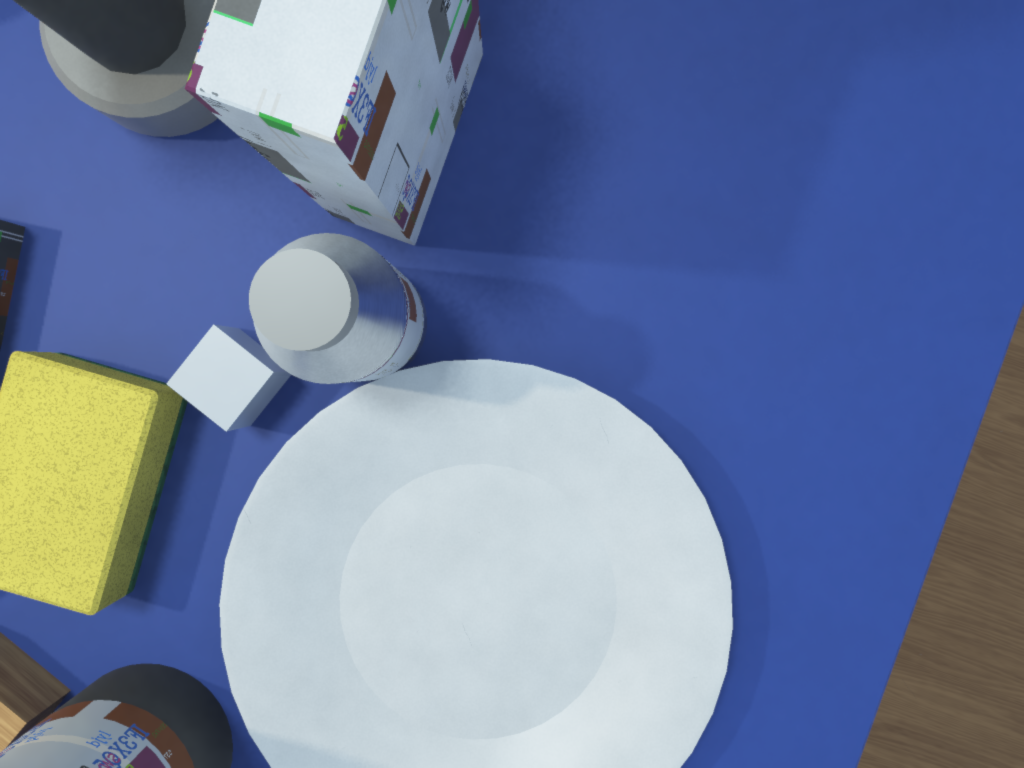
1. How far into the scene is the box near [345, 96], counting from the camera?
19 centimetres
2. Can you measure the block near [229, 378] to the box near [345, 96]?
17 centimetres
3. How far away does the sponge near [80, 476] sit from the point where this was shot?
32 centimetres
